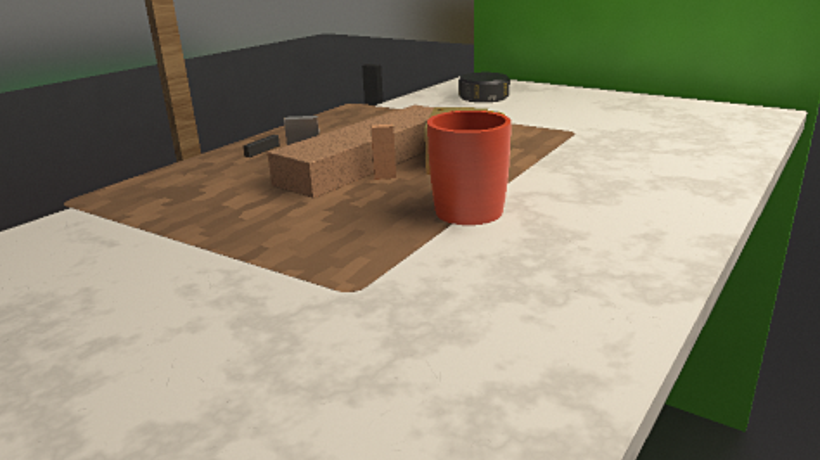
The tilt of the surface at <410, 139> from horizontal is 90°.
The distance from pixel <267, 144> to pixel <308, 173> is 19.0 centimeters.
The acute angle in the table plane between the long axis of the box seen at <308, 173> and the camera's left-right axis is 50°.
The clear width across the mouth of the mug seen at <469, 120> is 6.8 centimeters.
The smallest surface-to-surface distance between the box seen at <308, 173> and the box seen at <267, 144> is 10.3 centimeters.
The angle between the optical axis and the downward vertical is 65°.
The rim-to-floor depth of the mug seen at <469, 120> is 8.8 centimeters.
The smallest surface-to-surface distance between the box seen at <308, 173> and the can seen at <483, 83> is 18.7 centimeters.
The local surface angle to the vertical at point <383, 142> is 0°.
